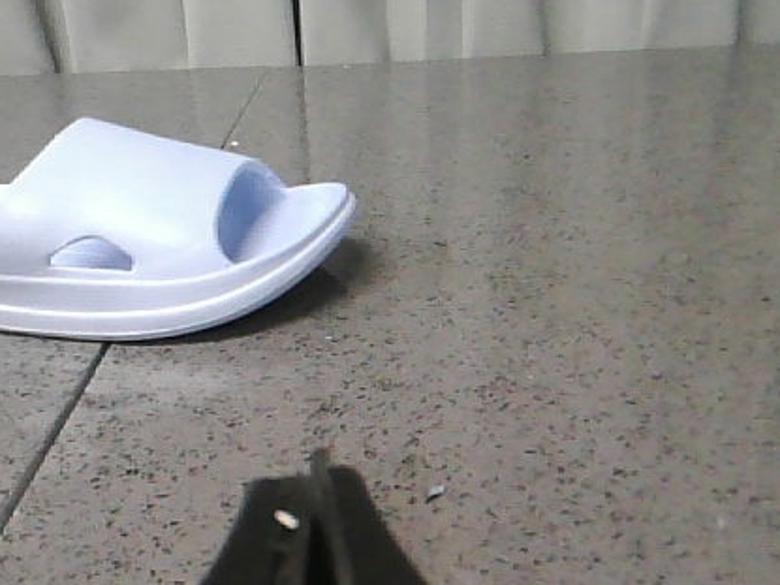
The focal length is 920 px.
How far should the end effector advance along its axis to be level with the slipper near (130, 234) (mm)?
230 mm ahead.
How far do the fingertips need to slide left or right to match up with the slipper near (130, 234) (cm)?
Close to 6.3 cm left.
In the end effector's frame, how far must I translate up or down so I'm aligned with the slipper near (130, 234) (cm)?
Go 2.9 cm down.
